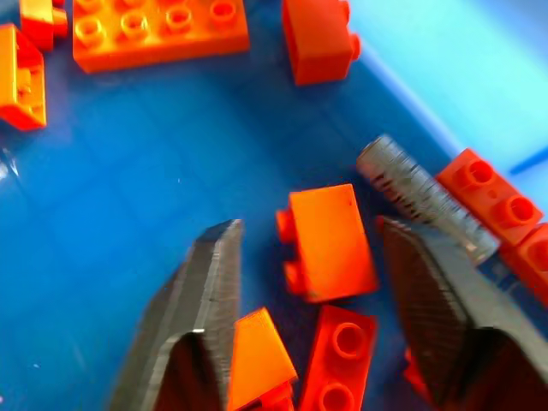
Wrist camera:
dist the spot at (x=211, y=156) to the orange brick seen at (x=330, y=244)?
The orange brick seen at (x=330, y=244) lies at a distance from the spot at (x=211, y=156) of about 2.1 in.
Is the orange brick seen at (x=330, y=244) more remote from the camera than the spot at (x=211, y=156)? Write 1 for yes and 0 for no.
0
Along the viewing direction, how far away is the spot at (x=445, y=181)?
In camera coordinates, the spot at (x=445, y=181) has a depth of 4.4 in.
what depth is the spot at (x=39, y=62) at
In this image, the depth of the spot at (x=39, y=62) is roughly 5.1 in.
Give me the direct distance from the spot at (x=188, y=186) to the spot at (x=39, y=62).
A straight line from the spot at (x=188, y=186) to the spot at (x=39, y=62) would be 3.1 in long.
Find the distance between the spot at (x=291, y=179) and the camera.
The estimated depth of the spot at (x=291, y=179) from the camera is 4.6 in.
Please verify whether the lens is less than 6 in from the spot at (x=188, y=186). Write 1 for yes and 0 for no.
1
